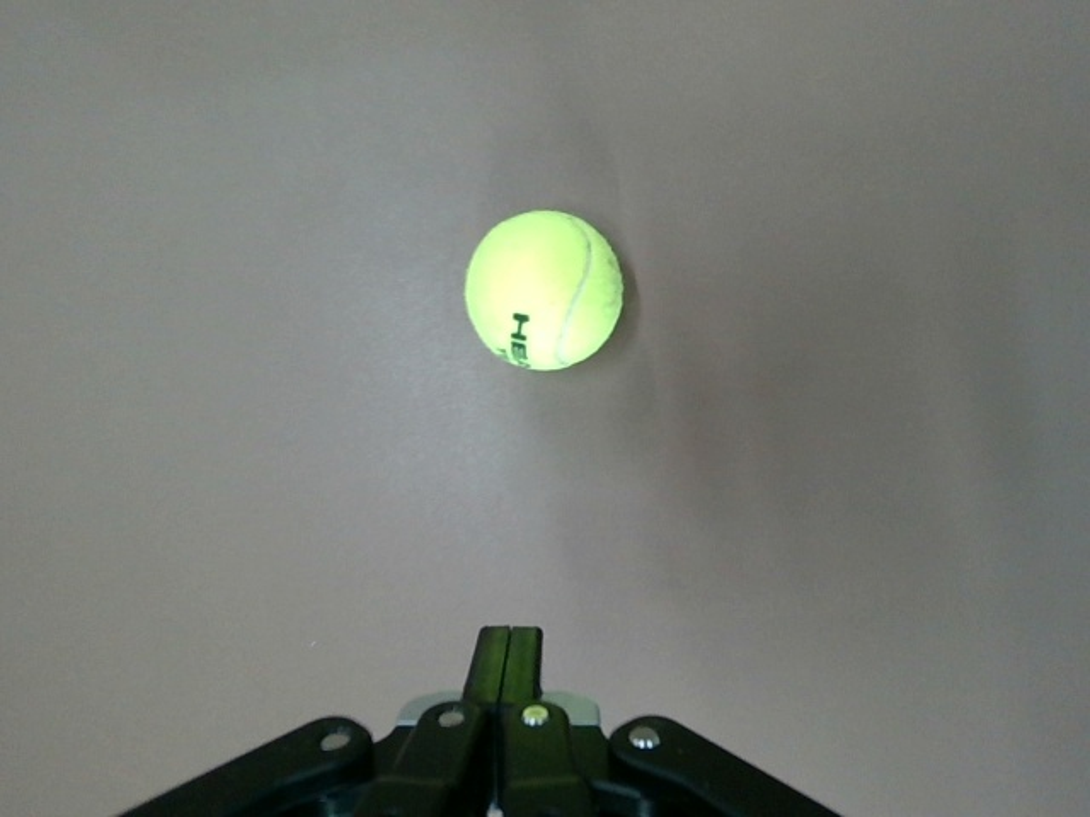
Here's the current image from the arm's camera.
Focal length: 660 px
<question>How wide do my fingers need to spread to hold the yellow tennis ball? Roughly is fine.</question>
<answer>6 cm</answer>
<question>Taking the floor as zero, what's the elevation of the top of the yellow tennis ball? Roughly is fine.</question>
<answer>6 cm</answer>
